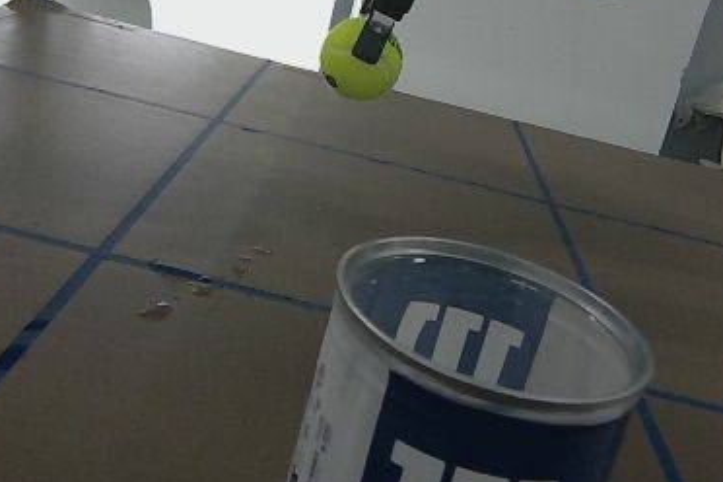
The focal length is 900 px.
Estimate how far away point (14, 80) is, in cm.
99.9
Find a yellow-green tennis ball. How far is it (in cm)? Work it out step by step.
Location: (358, 82)
Edges: (325, 39), (396, 83)
Span in the image = √((396 − 325)² + (83 − 39)²) = 84 px
Real span ≈ 6.6 cm
Distance from the camera = focal length × real span ÷ span in the image = 900 × 6.6 ÷ 84 = 70.7 cm
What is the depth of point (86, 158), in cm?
82.9
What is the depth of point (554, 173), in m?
1.168
